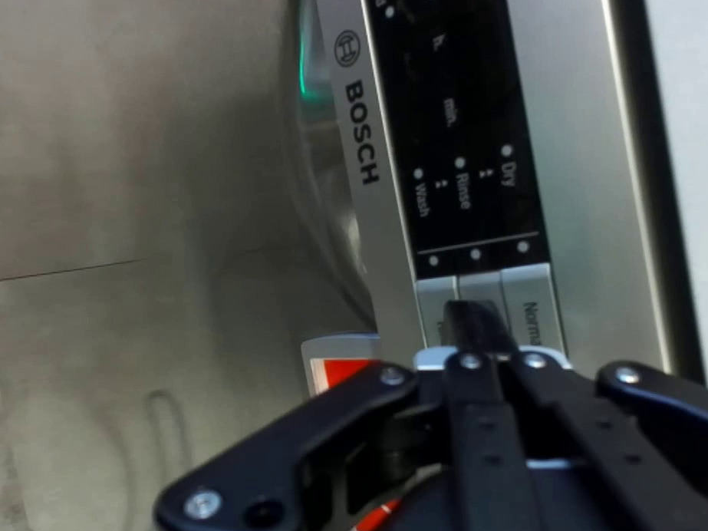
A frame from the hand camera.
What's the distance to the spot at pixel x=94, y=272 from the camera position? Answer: The spot at pixel x=94, y=272 sits about 0.847 meters away.
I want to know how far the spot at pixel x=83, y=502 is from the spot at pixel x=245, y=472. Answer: The distance is about 0.852 meters.
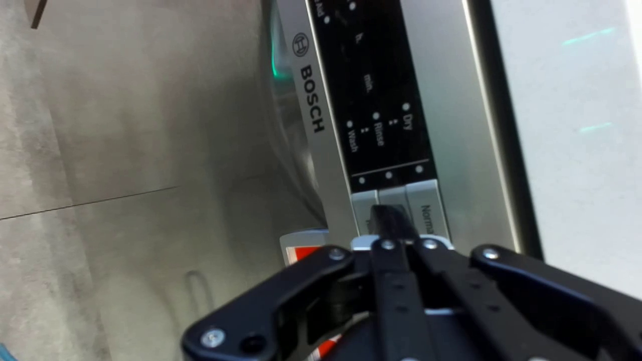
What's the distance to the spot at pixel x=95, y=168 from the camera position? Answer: The spot at pixel x=95, y=168 sits about 0.756 meters away.
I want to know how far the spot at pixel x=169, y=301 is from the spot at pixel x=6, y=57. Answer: The distance is about 0.575 meters.
